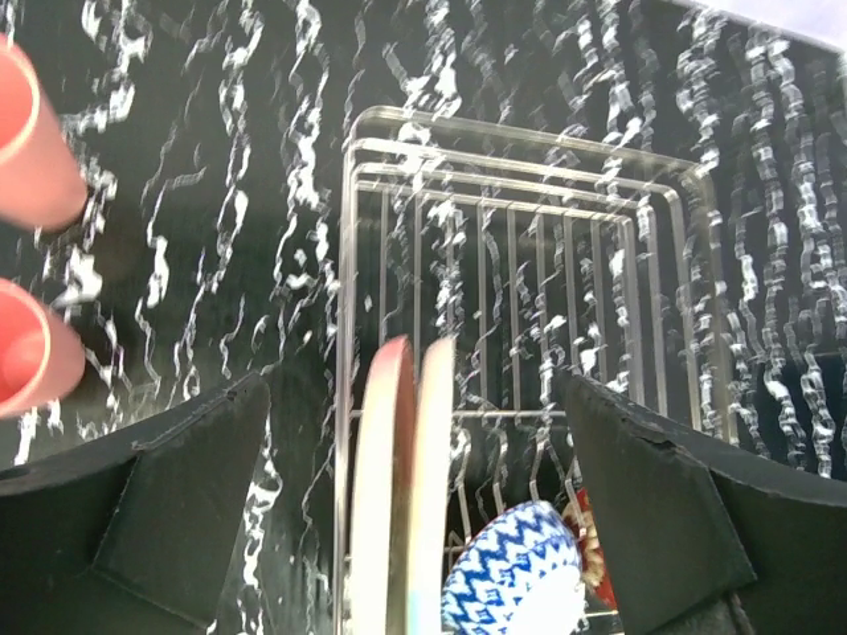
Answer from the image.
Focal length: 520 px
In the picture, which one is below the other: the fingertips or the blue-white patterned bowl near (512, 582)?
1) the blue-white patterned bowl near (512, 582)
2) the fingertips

1)

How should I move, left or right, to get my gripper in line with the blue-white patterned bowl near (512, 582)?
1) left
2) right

2)

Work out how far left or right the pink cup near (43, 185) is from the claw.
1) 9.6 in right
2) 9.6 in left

2)

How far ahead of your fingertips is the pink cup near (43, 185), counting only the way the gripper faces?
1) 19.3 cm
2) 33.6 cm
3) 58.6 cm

1)

